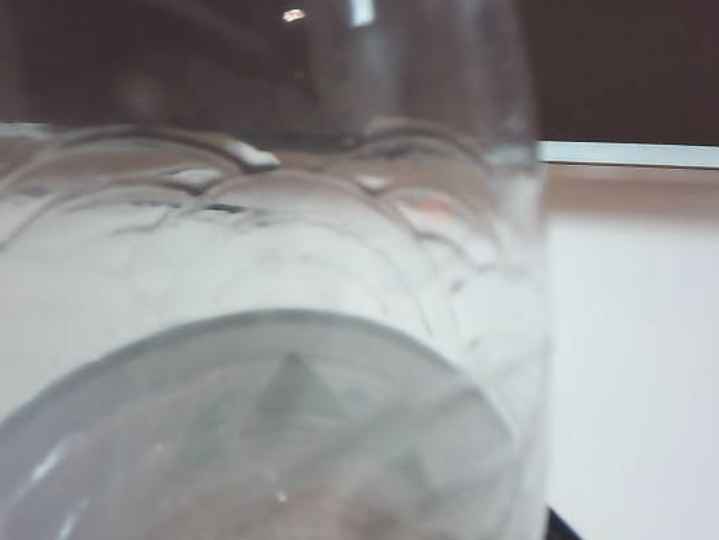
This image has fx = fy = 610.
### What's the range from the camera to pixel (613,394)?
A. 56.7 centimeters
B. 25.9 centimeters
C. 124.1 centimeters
B

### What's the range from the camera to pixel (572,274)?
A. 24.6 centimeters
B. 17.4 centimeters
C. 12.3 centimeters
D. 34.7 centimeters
D

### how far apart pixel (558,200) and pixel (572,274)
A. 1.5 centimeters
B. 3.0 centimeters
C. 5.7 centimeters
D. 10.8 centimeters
D

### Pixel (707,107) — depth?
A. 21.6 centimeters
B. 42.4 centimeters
B

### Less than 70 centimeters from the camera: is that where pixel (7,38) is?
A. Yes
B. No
A

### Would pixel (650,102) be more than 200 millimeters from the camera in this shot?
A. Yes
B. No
A

